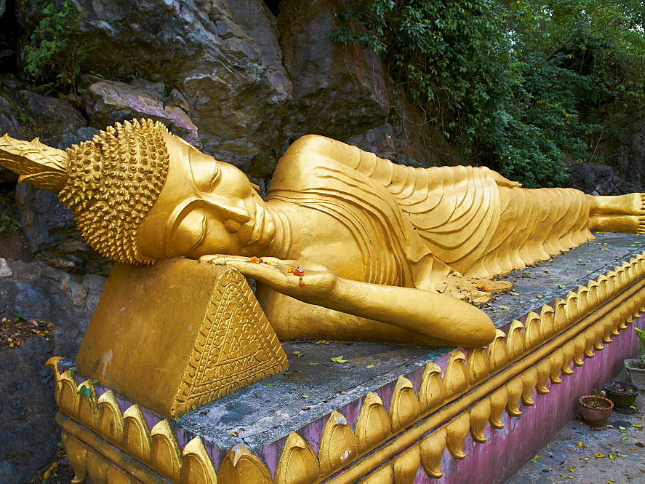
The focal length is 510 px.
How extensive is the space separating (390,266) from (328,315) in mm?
561

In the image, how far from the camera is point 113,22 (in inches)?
124

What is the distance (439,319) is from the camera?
74.0 inches

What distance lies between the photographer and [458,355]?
192cm

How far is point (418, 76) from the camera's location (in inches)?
206

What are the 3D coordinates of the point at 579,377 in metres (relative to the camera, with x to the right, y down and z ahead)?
(1.44, 0.76, 2.89)

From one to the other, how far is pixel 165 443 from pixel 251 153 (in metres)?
2.91

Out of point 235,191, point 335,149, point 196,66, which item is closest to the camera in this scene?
point 235,191

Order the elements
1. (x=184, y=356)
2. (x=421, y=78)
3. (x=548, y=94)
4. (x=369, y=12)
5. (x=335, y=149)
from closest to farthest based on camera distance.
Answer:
1. (x=184, y=356)
2. (x=335, y=149)
3. (x=369, y=12)
4. (x=421, y=78)
5. (x=548, y=94)

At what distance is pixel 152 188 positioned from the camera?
173 cm

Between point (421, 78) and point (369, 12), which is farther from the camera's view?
point (421, 78)

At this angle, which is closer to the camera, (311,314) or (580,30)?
(311,314)

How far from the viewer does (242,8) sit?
3.83m

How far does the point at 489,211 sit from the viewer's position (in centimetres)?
313

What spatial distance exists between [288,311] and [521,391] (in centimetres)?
110

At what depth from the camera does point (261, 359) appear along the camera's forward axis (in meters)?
1.71

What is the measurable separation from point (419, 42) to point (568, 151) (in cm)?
396

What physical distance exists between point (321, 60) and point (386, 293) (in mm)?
2905

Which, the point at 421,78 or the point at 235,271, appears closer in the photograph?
the point at 235,271

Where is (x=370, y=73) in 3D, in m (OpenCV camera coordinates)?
(0.44, -1.54, 4.64)

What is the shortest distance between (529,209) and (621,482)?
5.65 ft

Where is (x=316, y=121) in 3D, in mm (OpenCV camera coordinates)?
(-53, -1059, 4450)

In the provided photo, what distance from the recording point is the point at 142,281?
6.09 ft
